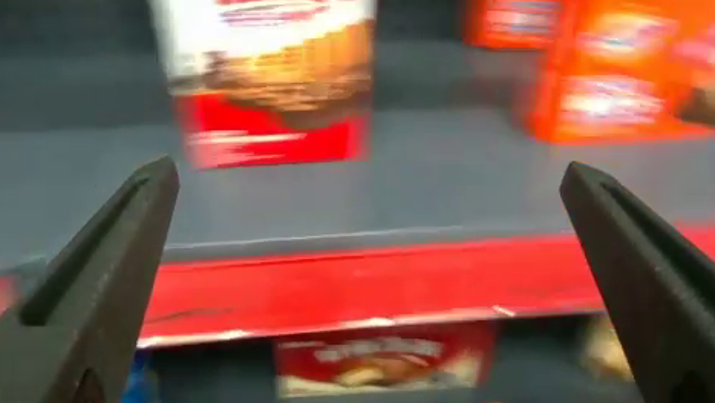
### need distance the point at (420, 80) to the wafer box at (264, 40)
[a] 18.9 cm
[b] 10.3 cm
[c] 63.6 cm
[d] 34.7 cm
[a]

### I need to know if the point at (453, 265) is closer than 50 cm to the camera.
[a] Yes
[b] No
[a]

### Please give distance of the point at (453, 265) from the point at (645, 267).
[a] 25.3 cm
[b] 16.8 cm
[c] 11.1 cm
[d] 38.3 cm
[b]

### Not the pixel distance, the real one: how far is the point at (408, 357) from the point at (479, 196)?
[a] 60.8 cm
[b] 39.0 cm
[b]

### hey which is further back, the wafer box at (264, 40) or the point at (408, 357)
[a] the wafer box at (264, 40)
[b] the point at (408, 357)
[b]

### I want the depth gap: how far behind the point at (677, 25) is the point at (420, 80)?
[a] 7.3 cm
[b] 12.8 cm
[b]

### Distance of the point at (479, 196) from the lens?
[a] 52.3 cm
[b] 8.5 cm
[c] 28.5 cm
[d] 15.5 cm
[c]

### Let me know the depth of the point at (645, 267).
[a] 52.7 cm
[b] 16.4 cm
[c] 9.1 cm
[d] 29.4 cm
[c]

